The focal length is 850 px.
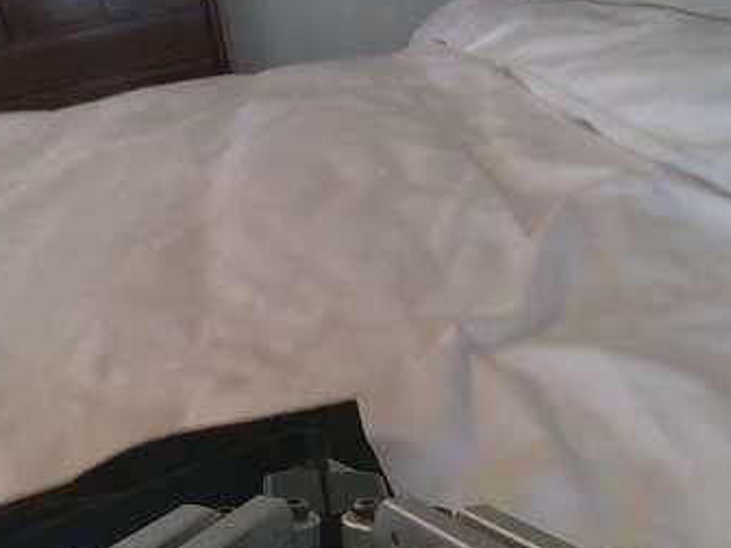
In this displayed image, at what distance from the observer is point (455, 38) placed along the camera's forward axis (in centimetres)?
143.3

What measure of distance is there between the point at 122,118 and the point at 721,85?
905 mm

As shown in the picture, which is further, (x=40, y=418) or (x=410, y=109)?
(x=410, y=109)

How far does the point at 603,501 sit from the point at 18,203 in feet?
2.616

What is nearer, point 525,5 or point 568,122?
point 568,122

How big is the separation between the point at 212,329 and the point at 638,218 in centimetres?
32.4

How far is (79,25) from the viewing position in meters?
2.971

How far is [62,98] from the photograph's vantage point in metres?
3.048

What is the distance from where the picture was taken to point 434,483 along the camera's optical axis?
409mm

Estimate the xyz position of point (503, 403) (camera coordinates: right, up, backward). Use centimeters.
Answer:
(7.2, -6.8, -45.6)

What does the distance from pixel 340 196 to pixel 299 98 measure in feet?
1.488

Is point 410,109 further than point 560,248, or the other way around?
point 410,109

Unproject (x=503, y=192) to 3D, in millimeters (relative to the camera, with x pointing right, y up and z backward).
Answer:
(117, 70, -751)

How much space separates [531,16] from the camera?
123.3 centimetres

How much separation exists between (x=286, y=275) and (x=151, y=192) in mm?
311

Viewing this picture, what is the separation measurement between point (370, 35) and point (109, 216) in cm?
289.7

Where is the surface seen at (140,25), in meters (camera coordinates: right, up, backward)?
(-0.806, 0.893, -2.998)

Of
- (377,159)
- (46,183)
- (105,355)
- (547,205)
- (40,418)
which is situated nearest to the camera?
(40,418)

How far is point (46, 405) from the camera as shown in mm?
541

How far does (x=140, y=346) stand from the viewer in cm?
59.8

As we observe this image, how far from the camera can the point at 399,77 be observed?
1.359 meters

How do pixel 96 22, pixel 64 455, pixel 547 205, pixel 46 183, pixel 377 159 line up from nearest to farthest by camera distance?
pixel 64 455 < pixel 547 205 < pixel 377 159 < pixel 46 183 < pixel 96 22

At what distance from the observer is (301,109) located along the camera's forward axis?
3.663 feet
